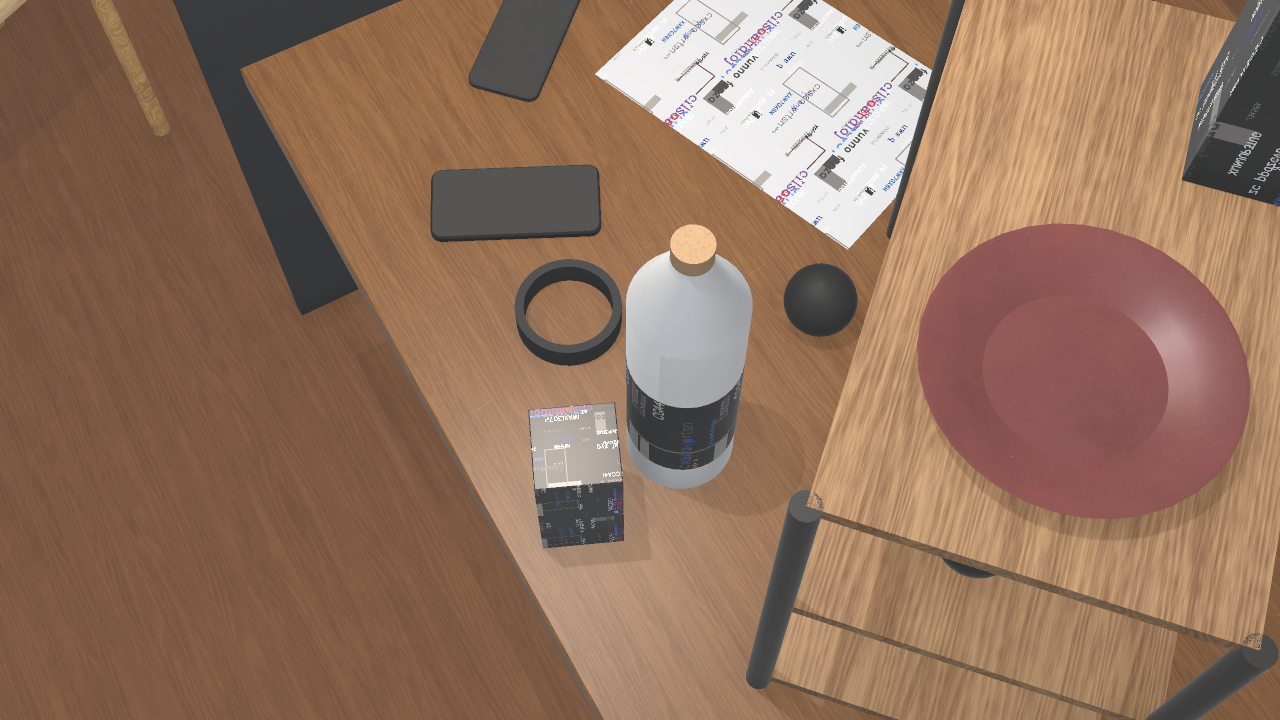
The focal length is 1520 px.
pixel x=892, y=167 depth estimate: 138 cm.
the box at x=577, y=474 vs the phone at x=515, y=203 nearer: The box.
lens-to-pixel x=1149, y=489 distance: 84 cm.
distance camera to the plate at x=1083, y=371: 88 cm.
the box at x=577, y=474 ↔ the phone at x=515, y=203 distance: 34 cm.
farther item, pixel x=109, y=188 vs pixel x=769, y=137: Pixel x=109, y=188.
